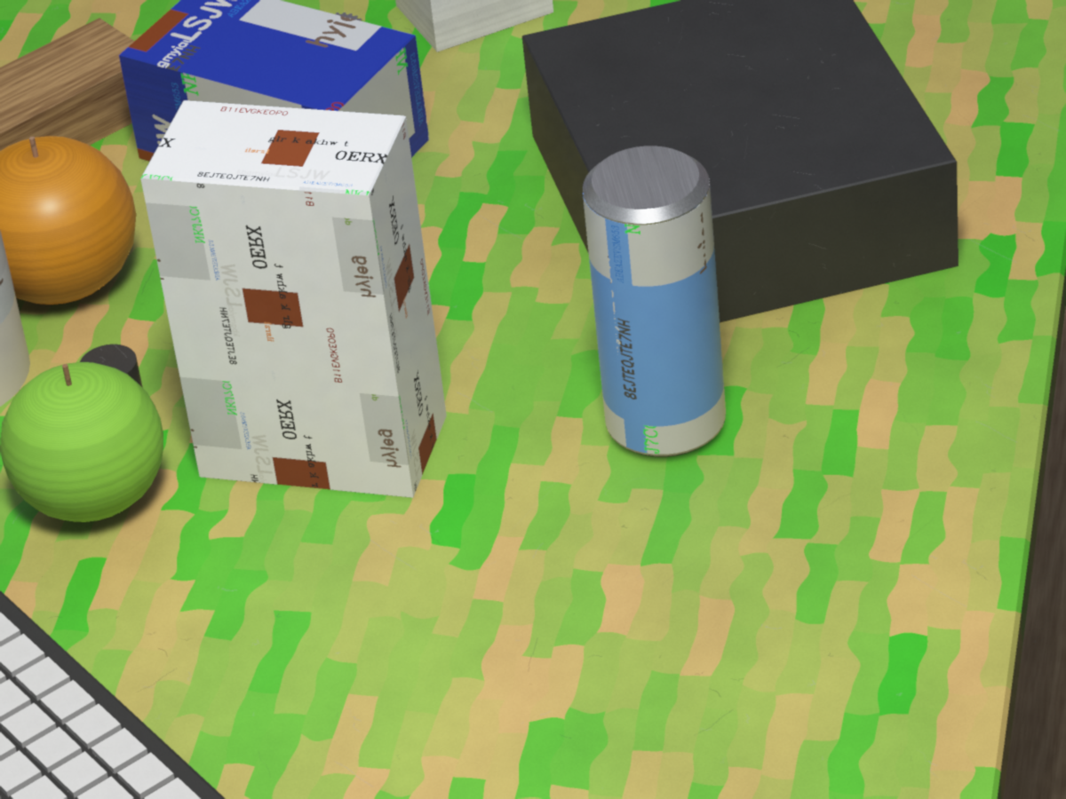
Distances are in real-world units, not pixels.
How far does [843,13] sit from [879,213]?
0.449 feet

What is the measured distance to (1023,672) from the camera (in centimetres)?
235.8

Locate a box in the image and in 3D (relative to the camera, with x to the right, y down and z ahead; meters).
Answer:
[764, 136], at (0.106, -0.120, 1.587)

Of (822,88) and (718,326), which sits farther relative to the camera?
(822,88)

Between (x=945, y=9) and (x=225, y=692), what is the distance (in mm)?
574

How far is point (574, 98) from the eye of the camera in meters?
1.62

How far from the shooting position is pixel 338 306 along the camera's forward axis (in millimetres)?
1445

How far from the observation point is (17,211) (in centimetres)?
158.9

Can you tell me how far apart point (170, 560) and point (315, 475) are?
0.244ft

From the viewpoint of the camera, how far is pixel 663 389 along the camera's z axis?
4.867 feet

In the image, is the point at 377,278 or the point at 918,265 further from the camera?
the point at 918,265

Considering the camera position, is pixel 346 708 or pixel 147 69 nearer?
pixel 346 708

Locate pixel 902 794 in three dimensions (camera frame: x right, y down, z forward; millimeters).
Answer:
(143, 153, 1345)

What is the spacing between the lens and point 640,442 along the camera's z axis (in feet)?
4.94

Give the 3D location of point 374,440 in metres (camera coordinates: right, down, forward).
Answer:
(-0.068, 0.018, 1.490)

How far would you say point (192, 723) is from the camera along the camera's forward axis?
1.41 metres

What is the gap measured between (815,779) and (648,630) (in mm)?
110

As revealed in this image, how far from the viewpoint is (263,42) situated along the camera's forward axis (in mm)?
1680
